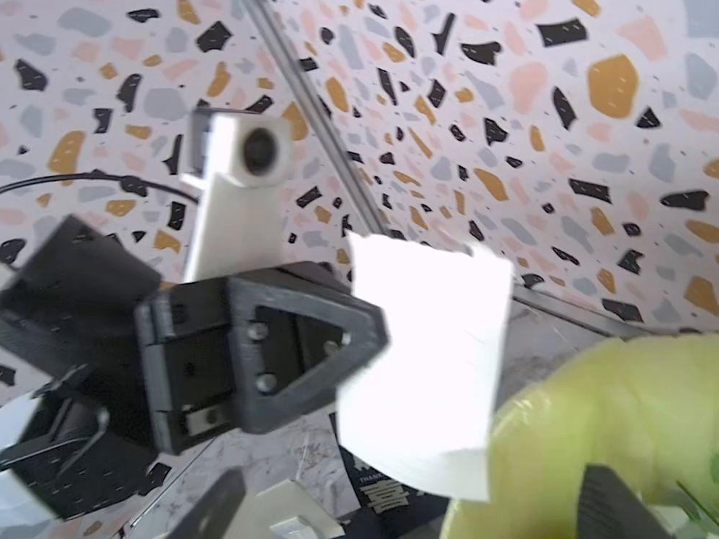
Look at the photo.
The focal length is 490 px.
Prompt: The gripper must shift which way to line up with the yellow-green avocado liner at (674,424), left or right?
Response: Confirmed: right.

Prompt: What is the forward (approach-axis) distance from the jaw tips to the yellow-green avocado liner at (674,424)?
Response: That'd be 16.3 cm.

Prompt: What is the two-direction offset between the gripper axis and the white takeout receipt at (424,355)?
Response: Go 0.1 cm to the right and 2.7 cm down.

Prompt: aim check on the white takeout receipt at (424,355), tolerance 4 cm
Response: yes

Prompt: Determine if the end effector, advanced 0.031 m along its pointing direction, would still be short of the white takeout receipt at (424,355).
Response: yes

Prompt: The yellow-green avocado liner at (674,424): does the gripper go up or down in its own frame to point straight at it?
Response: Move the gripper down.

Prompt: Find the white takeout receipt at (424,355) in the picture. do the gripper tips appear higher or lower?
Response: In the picture, the gripper tips appear lower than the white takeout receipt at (424,355).

